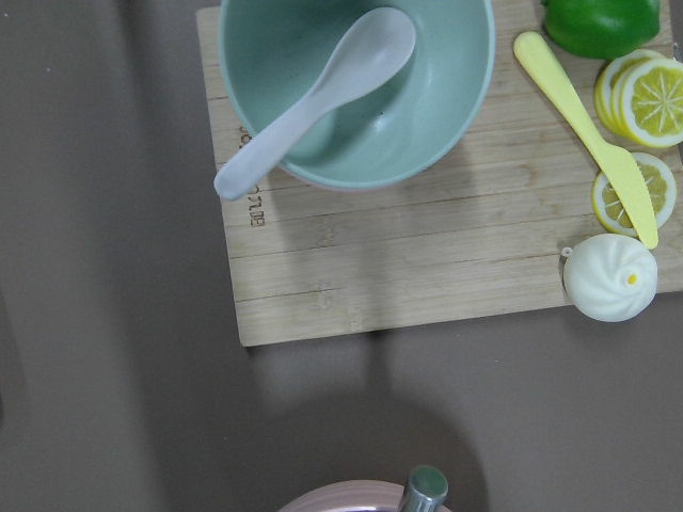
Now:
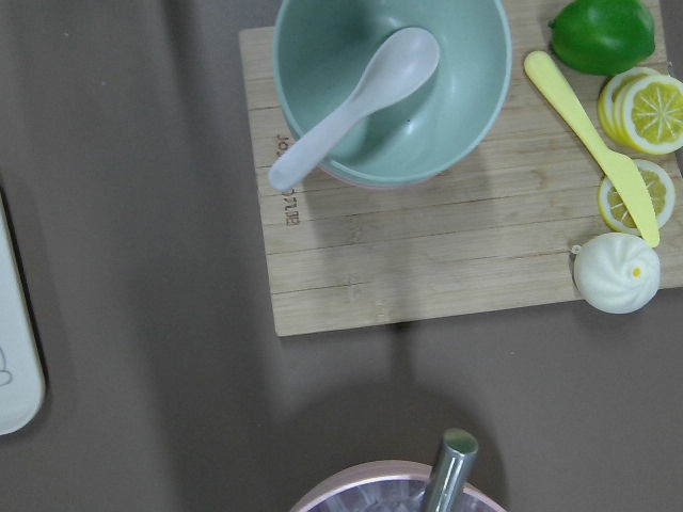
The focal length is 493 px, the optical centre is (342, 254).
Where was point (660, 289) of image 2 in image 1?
[657, 294]
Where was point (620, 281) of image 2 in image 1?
[613, 288]
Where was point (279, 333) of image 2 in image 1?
[243, 343]
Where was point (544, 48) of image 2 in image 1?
[536, 28]
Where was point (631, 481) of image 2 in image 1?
[619, 495]
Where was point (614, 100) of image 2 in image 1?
[612, 87]
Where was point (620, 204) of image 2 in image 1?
[616, 202]
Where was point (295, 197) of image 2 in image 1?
[259, 196]
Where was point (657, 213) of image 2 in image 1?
[657, 212]
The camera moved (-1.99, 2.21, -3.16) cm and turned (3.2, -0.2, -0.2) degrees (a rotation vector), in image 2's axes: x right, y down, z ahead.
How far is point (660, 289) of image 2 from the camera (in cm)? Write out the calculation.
Match in image 1: (657, 294)
Lens distortion: small
Corrected for the turn = (657, 294) rotated by (-3.2, 0.2, 0.2) degrees = (661, 323)
Disparity in y = 323 - 289 = 34 px
Pixels from centre = 323 - 254 = 69 px
Depth = (focal length · move down - pixels from centre · move ahead) / disparity = (493 · 2.21 - 69 · (-3.16)) / 34 = (1089.53 - (-218.04)) / 34 = 1307.57 / 34 = 38.5 cm
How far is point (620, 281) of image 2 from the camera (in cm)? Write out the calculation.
Match in image 1: (613, 288)
Lens distortion: small
Corrected for the turn = (613, 288) rotated by (-3.2, 0.2, 0.2) degrees = (617, 317)
Disparity in y = 317 - 281 = 36 px
Pixels from centre = 317 - 254 = 63 px
Depth = (focal length · move down - pixels from centre · move ahead) / disparity = (493 · 2.21 - 63 · (-3.16)) / 36 = (1089.53 - (-199.08)) / 36 = 1288.61 / 36 = 35.8 cm
